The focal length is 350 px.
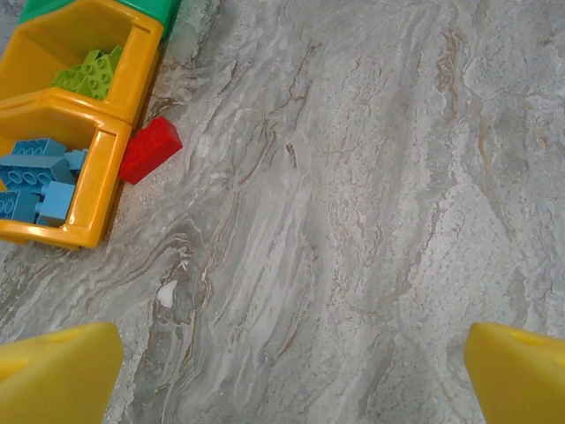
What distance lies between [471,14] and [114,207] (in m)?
0.345

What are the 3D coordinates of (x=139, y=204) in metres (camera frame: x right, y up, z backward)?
(-0.138, 0.008, -0.325)

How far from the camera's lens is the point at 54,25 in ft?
1.226

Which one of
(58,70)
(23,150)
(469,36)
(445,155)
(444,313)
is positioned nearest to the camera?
(444,313)

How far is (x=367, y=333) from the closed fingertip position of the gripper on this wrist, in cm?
12.7

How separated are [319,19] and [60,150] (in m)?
0.286

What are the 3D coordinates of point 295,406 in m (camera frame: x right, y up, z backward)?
(0.005, -0.118, -0.209)

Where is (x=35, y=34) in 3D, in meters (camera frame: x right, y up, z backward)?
(-0.286, 0.202, -0.390)

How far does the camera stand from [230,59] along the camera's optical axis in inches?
13.40

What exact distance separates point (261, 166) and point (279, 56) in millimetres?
111

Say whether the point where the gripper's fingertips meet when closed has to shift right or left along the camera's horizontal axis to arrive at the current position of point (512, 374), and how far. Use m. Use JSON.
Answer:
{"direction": "right", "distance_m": 0.048}

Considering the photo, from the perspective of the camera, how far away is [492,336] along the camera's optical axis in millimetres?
81

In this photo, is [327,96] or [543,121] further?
[327,96]

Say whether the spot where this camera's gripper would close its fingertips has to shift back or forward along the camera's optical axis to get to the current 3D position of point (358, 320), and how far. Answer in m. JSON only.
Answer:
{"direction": "forward", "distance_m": 0.117}

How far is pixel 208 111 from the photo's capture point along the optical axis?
1.076 feet

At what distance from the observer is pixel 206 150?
31.2cm

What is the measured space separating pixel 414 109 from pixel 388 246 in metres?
0.099

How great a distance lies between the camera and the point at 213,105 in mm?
329

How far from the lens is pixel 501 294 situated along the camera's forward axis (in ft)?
0.604

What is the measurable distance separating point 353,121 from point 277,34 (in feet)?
0.438

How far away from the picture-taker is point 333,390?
0.665ft

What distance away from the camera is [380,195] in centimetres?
23.1

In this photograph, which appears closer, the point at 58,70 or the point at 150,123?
the point at 150,123

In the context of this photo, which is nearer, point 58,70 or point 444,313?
point 444,313

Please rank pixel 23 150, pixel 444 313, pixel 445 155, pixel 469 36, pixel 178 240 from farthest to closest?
1. pixel 23 150
2. pixel 178 240
3. pixel 469 36
4. pixel 445 155
5. pixel 444 313

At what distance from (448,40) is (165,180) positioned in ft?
0.849

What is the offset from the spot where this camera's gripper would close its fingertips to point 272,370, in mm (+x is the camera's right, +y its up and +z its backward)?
(-11, -66, -129)
